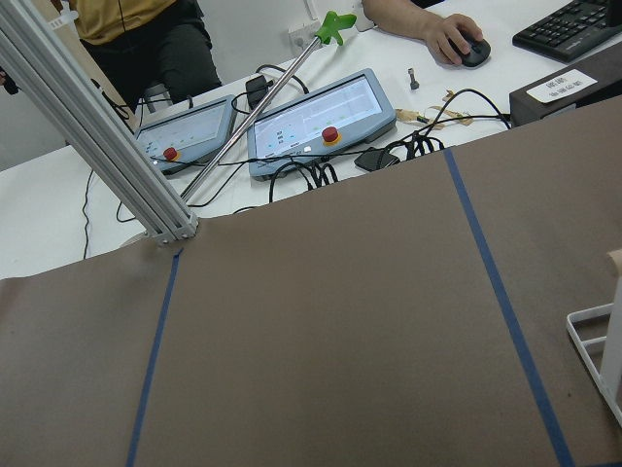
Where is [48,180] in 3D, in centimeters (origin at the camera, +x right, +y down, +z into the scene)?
(-74.1, -14.5, 126.0)

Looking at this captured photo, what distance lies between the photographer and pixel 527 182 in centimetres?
51.1

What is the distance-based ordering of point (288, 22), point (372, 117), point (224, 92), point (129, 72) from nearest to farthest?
1. point (372, 117)
2. point (224, 92)
3. point (129, 72)
4. point (288, 22)

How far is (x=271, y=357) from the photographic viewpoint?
1.570 ft

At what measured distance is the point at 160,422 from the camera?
47.4 cm

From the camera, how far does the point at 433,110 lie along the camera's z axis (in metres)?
0.826

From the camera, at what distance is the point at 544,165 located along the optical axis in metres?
0.518

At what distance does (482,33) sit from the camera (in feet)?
2.888

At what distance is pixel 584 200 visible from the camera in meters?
0.467

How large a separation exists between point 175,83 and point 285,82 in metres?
0.519

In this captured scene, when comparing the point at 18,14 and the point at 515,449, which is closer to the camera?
the point at 515,449

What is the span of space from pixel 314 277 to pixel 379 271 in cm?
7.9

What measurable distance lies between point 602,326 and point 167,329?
463 millimetres

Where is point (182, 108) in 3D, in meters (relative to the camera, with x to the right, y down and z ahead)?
(-0.360, -0.342, 1.246)

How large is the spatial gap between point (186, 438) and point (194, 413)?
0.025m

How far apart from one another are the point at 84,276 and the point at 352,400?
491 millimetres

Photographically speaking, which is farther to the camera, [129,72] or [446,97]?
[129,72]

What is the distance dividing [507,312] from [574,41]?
2.054ft

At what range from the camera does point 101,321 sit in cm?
61.5

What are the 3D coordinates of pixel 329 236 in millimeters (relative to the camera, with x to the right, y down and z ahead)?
(22, 6, 566)

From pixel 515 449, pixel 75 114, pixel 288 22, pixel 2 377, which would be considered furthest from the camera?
pixel 288 22

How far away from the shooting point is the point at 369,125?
2.691 feet
